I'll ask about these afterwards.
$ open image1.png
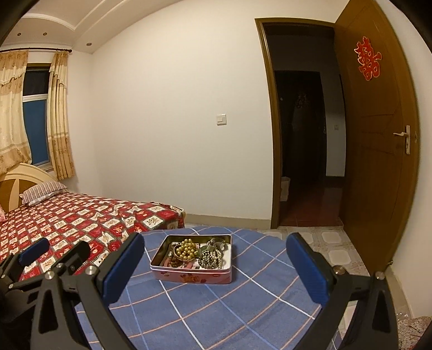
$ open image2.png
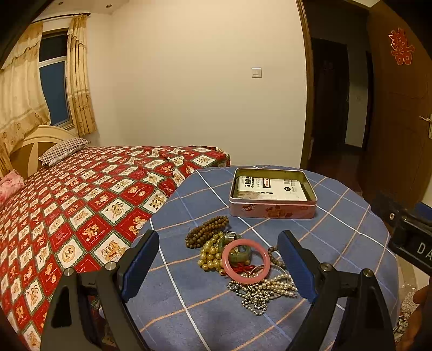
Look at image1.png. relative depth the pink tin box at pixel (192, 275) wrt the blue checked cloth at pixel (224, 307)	6.6 cm.
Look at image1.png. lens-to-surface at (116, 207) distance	86.4 cm.
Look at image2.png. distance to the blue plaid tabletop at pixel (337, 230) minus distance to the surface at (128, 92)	-139.1 cm.
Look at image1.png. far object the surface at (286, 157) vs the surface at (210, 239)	The surface at (286, 157).
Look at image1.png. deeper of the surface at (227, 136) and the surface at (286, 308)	The surface at (227, 136).
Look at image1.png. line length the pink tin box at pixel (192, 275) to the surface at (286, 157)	289.5 cm.
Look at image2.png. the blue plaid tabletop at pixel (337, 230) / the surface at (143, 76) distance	217.9 cm.
